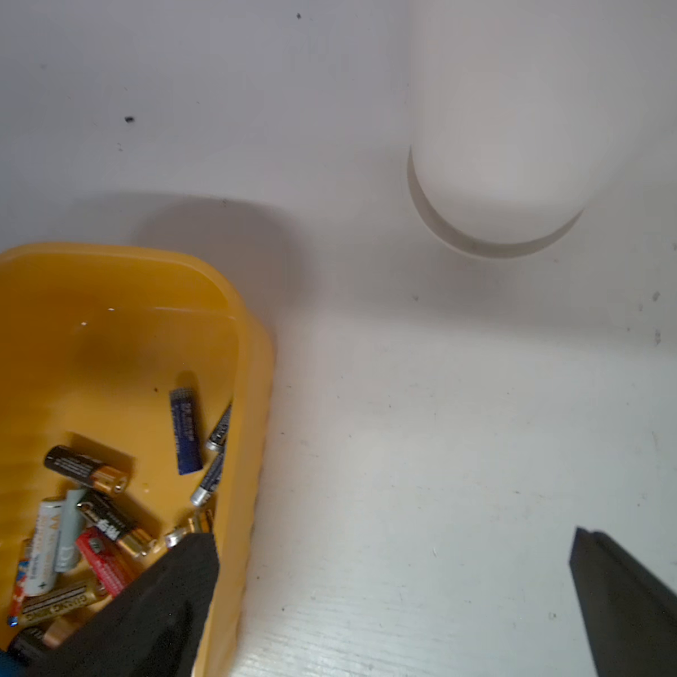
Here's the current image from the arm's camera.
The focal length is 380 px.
1. is the gripper right of the blue battery seen at (181,398)
Answer yes or no.
Yes.
2. In which lateral direction, left or right, does the shallow yellow plastic box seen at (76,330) sit relative to the gripper?
Left.
3. How much does the wrist need to advance for the fingertips to be even with the blue battery seen at (181,398) in cm?
13.0 cm.
4. Robot, how far are your fingertips from the black-and-copper battery seen at (76,466) in cm?
23.0 cm.
5. Along the line the hand is pointing, how far ahead of the fingertips does the shallow yellow plastic box lie in cm?
16.0 cm.
